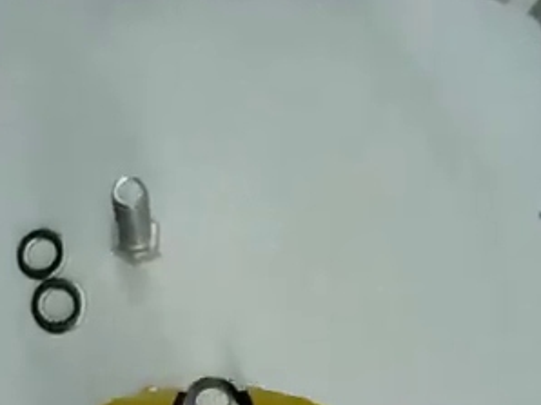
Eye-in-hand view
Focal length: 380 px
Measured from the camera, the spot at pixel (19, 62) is 293 mm away.
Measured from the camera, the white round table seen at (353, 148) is 329 mm away.
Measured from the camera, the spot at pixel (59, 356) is 190 mm away.
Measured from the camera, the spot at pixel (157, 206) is 256 mm away.
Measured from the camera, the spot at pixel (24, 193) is 234 mm away.
